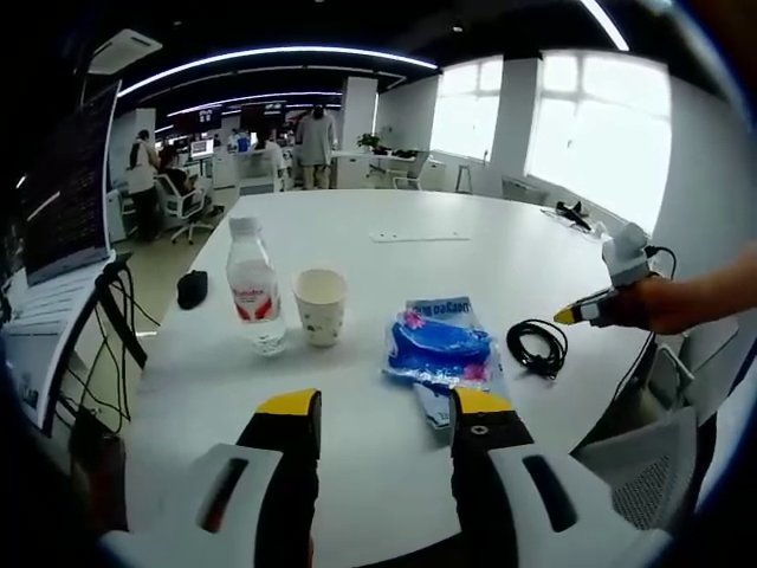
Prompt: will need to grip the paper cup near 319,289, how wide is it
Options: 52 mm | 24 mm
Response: 52 mm

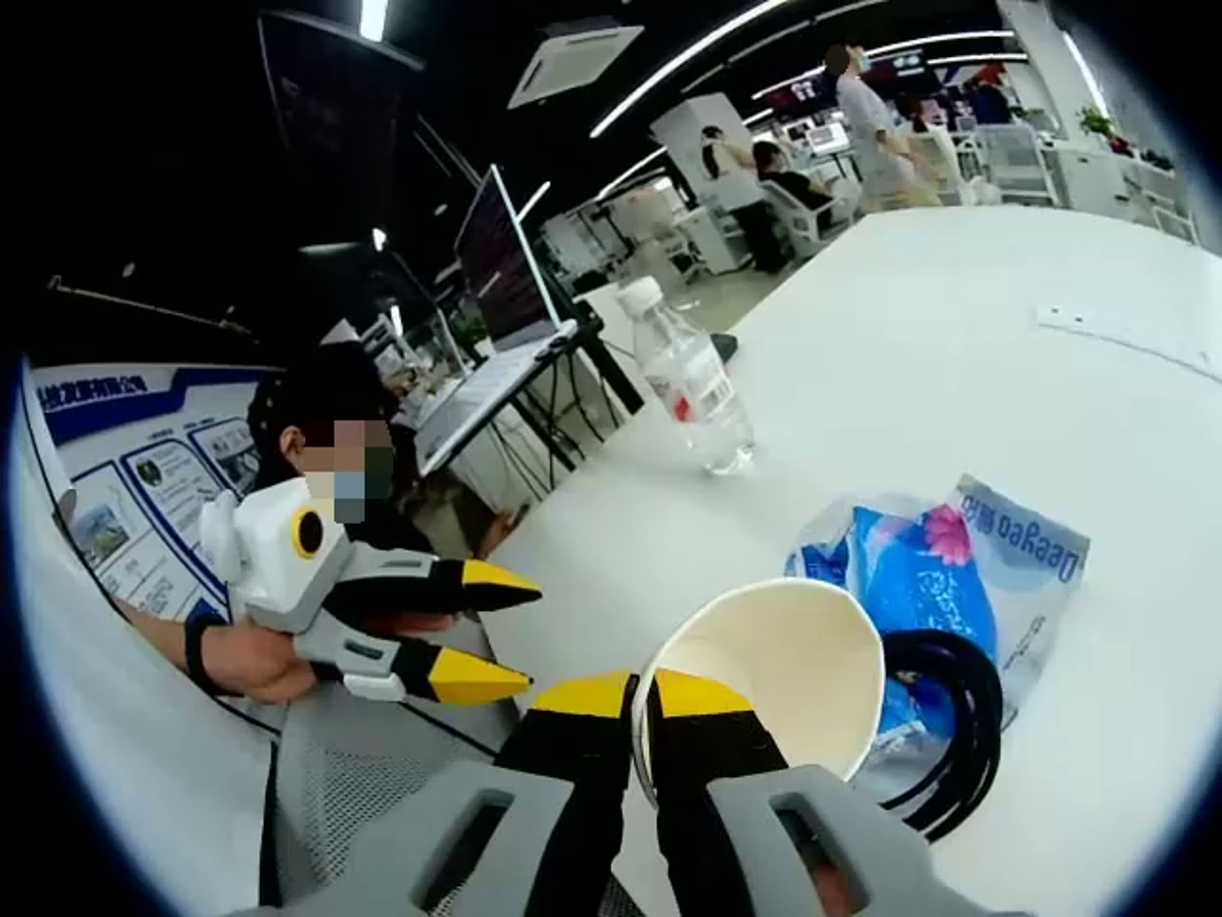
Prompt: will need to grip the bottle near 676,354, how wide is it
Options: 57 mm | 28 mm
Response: 57 mm

